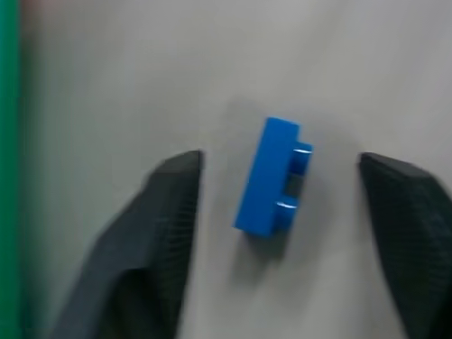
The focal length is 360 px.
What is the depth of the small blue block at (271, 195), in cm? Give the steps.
Physical size ≈ 3.2 cm
Endpoints: (259, 236), (293, 123)
Size in the image = √((293 - 259)² + (236 - 123)²) = 118 px
Distance = focal length · physical size / size in the image = 360 · 3.2 / 118 = 9.8 cm
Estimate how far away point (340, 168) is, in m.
0.106
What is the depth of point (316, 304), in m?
0.098
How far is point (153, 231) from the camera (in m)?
0.064
